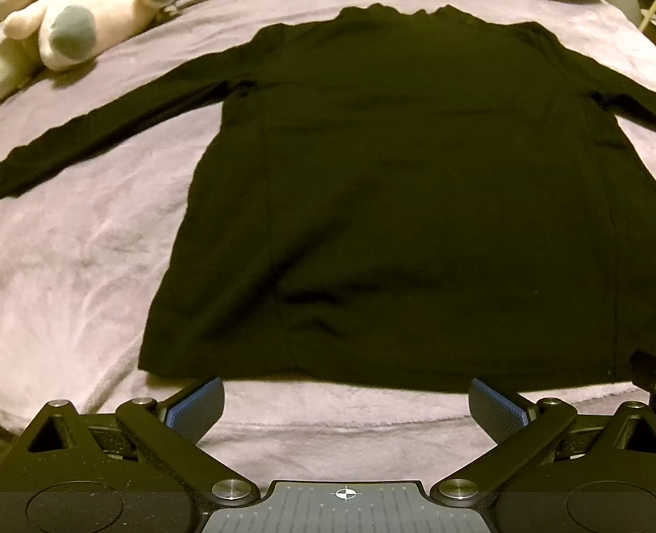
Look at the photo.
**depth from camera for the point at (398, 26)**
about 450 millimetres

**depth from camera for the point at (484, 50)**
about 406 millimetres

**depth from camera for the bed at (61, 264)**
about 298 millimetres

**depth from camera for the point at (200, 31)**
about 530 millimetres

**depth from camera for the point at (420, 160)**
about 301 millimetres

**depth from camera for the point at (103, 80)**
about 490 millimetres

